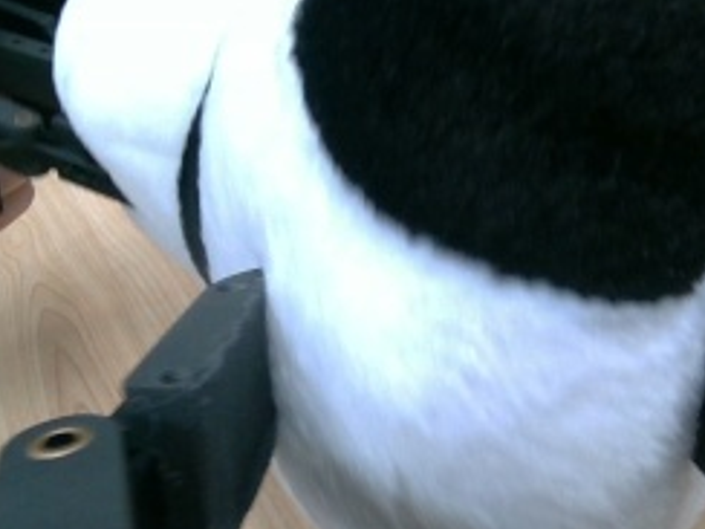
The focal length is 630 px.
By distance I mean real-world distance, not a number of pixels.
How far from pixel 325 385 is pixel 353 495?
0.017 metres

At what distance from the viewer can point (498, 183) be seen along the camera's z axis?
0.276 ft

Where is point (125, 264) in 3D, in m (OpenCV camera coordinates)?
(-0.135, 0.000, 0.394)

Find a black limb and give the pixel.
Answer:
[579,88]

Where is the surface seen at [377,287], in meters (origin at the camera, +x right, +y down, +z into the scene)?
(0.004, 0.004, 0.097)

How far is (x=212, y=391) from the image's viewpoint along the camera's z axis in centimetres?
7.1

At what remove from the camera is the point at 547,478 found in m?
0.079

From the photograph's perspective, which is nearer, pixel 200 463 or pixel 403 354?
pixel 200 463

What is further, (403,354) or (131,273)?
(131,273)

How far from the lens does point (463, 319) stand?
9.1 cm

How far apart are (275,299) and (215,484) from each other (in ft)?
0.095

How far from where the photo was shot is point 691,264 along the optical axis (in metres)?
0.073

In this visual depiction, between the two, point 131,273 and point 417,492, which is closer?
point 417,492

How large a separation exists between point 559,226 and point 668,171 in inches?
0.61

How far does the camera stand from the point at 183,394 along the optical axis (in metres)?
0.069

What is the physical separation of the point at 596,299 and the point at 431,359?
0.095ft

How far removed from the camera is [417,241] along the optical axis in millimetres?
92

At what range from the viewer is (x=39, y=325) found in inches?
14.98
